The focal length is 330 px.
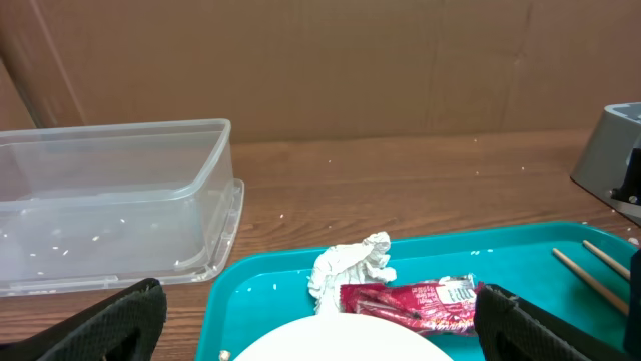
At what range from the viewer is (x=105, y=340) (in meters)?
0.070

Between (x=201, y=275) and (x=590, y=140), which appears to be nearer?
(x=201, y=275)

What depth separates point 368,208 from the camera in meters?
0.424

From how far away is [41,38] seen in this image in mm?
523

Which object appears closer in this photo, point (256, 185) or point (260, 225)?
point (260, 225)

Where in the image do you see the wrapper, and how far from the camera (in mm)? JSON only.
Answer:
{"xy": [416, 302], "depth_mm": 274}

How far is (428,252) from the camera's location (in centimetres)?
33.9

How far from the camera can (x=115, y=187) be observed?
46.5 centimetres

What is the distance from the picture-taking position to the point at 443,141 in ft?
1.940

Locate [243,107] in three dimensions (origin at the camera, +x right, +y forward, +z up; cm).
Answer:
(-14.0, 58.8, 13.3)

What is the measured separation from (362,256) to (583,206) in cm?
31.9

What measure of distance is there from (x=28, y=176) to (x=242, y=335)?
0.416 m

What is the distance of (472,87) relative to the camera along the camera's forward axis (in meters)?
0.574

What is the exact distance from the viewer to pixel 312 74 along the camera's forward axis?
0.560 meters

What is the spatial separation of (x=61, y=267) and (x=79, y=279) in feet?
0.066

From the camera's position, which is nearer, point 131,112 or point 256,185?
point 256,185

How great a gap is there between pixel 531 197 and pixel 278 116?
41.9cm

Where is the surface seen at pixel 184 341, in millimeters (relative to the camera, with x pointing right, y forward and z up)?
(-113, 268, -133)
